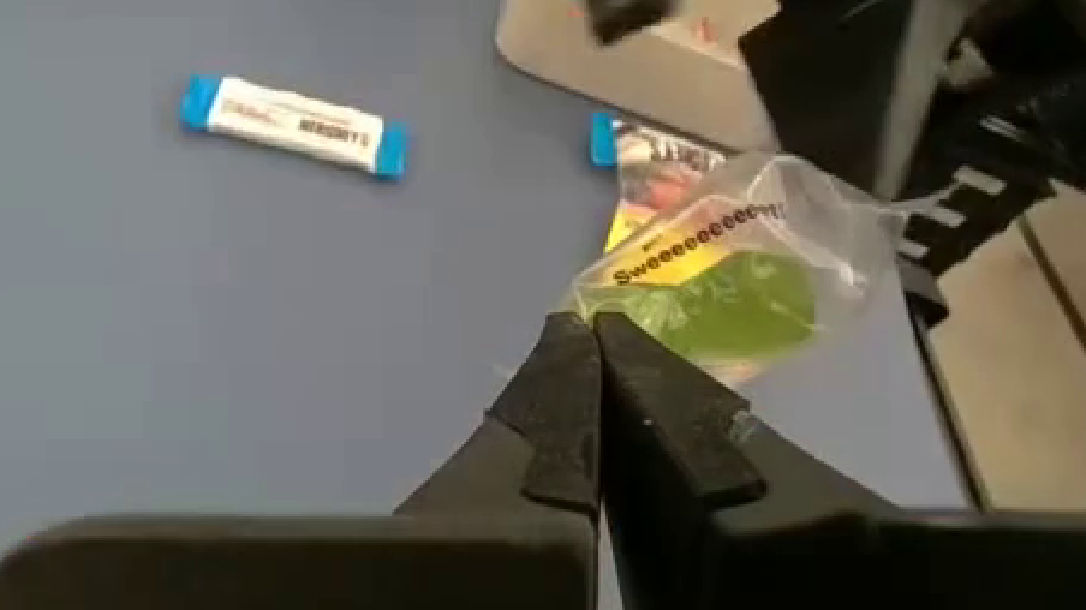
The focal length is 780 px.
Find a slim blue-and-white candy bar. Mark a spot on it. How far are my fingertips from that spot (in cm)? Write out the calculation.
Where the fingertips would meet: pixel (585, 362), depth: about 11.0 cm
Slim blue-and-white candy bar: pixel (248, 111), depth: about 32.9 cm
Ahead = object depth - fingertip depth = 32.9 - 11.0 = 21.9 cm
Right of the fingertips: about -12.2 cm
Down from the fingertips: about -6.8 cm
Distance = sqrt(ahead^2 + right^2 + down^2) = sqrt(21.9^2 + (-12.2)^2 + (-6.8)^2) = 26.0 cm
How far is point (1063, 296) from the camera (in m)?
2.15
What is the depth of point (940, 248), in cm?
67.9
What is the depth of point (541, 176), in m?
0.39
